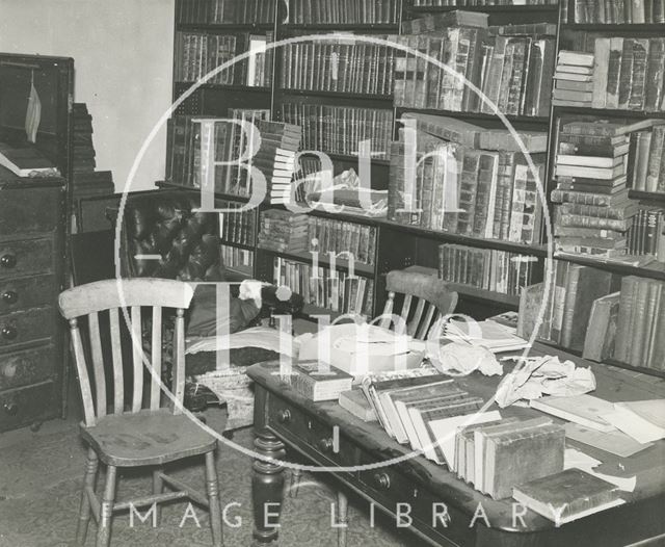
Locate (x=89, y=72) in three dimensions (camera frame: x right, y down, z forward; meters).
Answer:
(-1.35, -1.12, 4.89)

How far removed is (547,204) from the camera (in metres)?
3.61

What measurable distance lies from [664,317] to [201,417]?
178 cm

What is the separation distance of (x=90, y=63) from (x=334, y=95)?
145cm

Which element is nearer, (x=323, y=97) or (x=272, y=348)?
(x=272, y=348)

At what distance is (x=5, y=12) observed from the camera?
446 centimetres

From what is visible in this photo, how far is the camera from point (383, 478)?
2031mm

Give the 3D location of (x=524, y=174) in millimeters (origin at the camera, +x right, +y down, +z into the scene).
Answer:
(792, -410, 3641)

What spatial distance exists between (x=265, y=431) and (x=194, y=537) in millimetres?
840

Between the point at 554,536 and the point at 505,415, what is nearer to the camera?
the point at 554,536

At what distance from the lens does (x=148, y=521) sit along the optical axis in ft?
10.5

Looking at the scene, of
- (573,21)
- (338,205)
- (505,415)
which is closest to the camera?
(505,415)

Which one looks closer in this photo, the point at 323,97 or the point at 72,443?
the point at 72,443

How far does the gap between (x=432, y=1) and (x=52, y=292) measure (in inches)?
84.1

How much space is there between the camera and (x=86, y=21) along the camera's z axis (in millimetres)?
4812

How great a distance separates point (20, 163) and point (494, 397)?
2.39m

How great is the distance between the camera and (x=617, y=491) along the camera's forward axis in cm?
176

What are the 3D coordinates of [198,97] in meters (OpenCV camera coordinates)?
(-0.79, -1.04, 5.19)

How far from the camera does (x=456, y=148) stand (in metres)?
3.82

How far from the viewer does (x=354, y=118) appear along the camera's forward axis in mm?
4348

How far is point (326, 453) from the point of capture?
88.2 inches

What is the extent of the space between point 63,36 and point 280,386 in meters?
3.13

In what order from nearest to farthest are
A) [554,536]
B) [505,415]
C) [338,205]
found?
[554,536], [505,415], [338,205]
